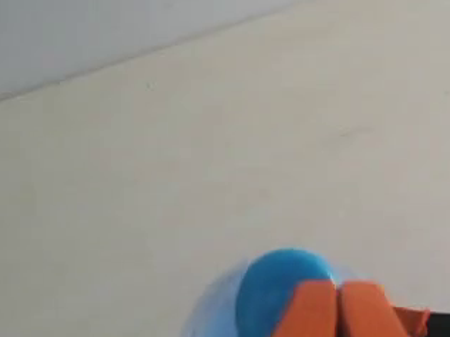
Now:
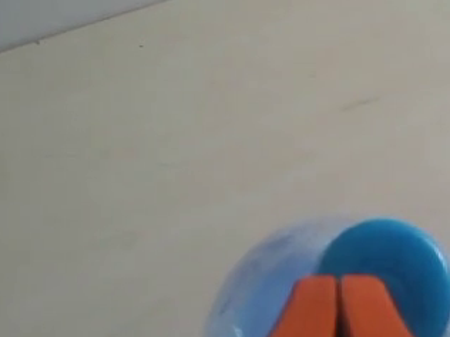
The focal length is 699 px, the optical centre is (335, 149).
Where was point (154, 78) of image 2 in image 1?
[165, 150]
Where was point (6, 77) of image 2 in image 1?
[41, 150]
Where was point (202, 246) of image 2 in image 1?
[206, 290]
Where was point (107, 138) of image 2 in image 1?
[125, 200]
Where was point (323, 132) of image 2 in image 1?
[309, 193]
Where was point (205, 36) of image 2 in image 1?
[208, 113]
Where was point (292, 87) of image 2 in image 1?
[282, 155]
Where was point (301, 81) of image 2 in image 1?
[289, 150]
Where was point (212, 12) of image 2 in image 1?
[214, 93]
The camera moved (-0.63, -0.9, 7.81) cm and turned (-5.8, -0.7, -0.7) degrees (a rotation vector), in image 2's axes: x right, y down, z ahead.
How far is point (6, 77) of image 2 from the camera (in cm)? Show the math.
Match in image 1: (41, 150)
Lens distortion: small
Without the rotation = (41, 150) rotated by (5.8, 0.7, 0.7) degrees = (50, 76)
Shift in x = 50 - 6 = 44 px
Pixels from centre = 50 - 335 = -285 px
Depth = (focal length * move right - pixels from centre * move ahead) / shift = (699 * (-0.63) - (-285) * 7.81) / 44 = (-440.37 - (-2225.85)) / 44 = 1785.48 / 44 = 40.6 cm
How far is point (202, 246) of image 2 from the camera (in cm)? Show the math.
Match in image 1: (206, 290)
Lens distortion: small
Without the rotation = (206, 290) rotated by (5.8, 0.7, 0.7) degrees = (215, 216)
Shift in y = 216 - 246 = -30 px
Pixels from centre = 216 - 149 = 67 px
Depth = (focal length * move down - pixels from centre * move ahead) / shift = (699 * (-0.9) - 67 * 7.81) / (-30) = (-629.1 - 523.27) / (-30) = -1152.37 / (-30) = 38.4 cm
